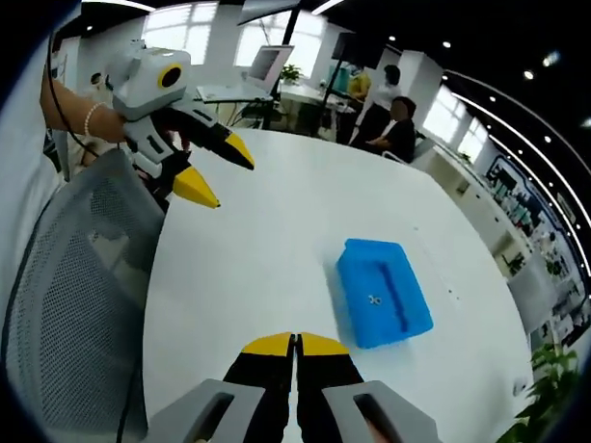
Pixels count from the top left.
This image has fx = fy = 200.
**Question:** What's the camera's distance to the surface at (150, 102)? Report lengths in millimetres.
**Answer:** Close to 134 millimetres.

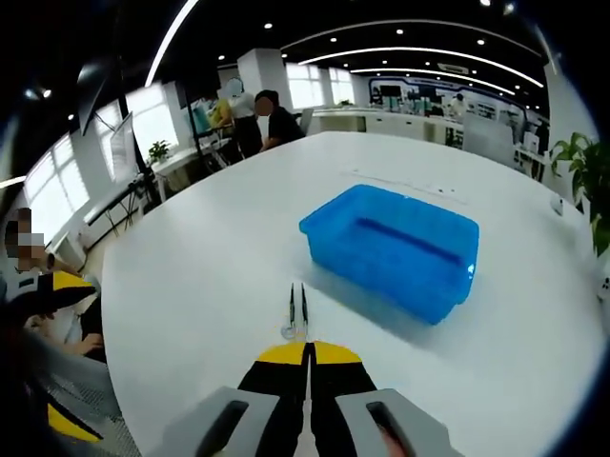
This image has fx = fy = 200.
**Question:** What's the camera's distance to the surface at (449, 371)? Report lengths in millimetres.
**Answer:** Close to 108 millimetres.

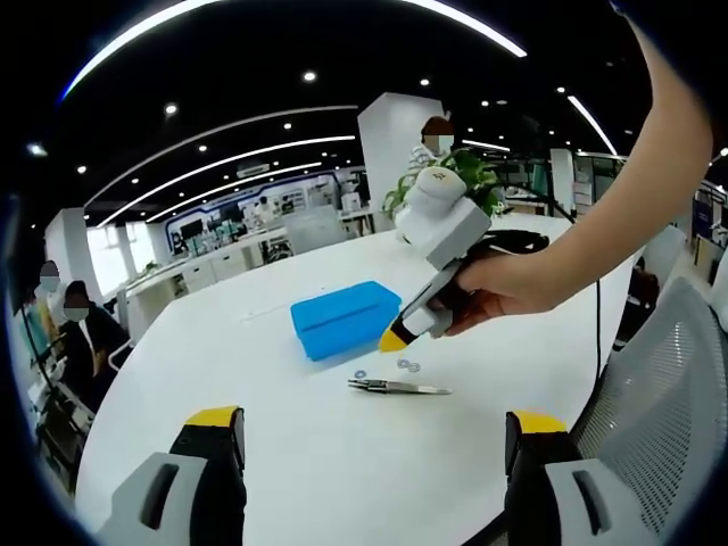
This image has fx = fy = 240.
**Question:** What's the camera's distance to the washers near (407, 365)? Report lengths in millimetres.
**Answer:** Close to 305 millimetres.

